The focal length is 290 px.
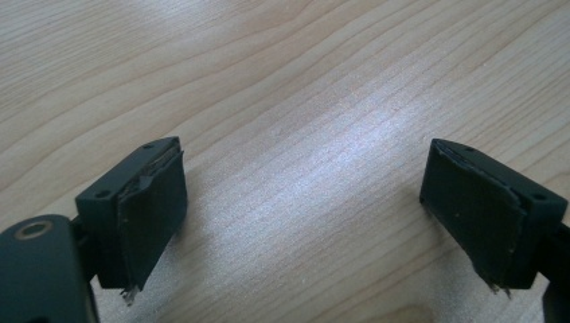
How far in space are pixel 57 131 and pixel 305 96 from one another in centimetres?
9.8

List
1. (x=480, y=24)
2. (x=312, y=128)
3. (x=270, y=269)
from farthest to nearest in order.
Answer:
1. (x=480, y=24)
2. (x=312, y=128)
3. (x=270, y=269)

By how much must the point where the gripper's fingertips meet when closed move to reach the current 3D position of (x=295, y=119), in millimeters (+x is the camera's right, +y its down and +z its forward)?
(-1, -12, 8)

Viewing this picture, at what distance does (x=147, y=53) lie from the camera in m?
0.128

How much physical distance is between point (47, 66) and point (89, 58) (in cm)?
1.7

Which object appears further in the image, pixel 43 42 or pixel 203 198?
pixel 43 42

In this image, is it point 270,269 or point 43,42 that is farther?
point 43,42

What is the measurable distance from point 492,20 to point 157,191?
0.549ft

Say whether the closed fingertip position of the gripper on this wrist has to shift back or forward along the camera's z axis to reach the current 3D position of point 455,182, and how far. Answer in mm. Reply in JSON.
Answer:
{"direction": "back", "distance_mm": 34}

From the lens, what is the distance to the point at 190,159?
0.354ft

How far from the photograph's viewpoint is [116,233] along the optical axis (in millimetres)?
61

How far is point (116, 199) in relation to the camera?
0.061 m

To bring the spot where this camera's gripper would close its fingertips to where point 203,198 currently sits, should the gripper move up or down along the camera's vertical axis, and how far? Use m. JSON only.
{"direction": "down", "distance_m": 0.017}

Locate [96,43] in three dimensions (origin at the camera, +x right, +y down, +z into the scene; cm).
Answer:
(-8.5, -5.3, 13.0)

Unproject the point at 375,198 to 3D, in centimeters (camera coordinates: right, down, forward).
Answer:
(3.2, 1.3, 10.3)

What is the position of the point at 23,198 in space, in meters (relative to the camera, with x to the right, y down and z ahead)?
(-0.091, 0.013, 0.100)

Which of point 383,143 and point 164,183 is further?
point 383,143

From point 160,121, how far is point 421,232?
104mm

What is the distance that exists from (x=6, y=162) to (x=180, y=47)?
0.258 ft

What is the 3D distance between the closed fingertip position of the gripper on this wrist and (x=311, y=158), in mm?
6

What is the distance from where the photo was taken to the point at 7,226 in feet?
0.319

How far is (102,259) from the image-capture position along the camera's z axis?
0.208ft

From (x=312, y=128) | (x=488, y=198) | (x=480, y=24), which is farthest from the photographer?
(x=480, y=24)

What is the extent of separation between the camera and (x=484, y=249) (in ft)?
0.214

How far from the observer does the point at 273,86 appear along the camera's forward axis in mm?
122

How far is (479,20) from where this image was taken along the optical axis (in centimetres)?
14.0
